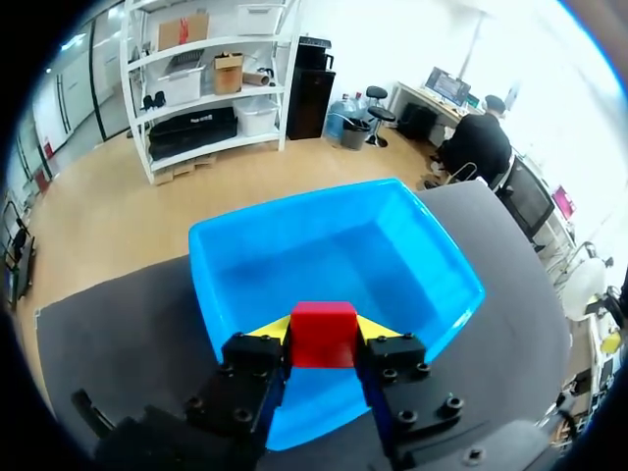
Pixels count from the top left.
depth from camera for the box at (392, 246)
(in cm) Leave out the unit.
25.4
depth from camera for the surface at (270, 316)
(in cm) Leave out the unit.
17.6
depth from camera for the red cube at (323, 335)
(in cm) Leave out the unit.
9.2
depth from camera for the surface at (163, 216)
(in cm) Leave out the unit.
99.2
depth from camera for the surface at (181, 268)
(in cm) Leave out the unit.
18.9
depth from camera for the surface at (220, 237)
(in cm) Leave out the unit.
15.3
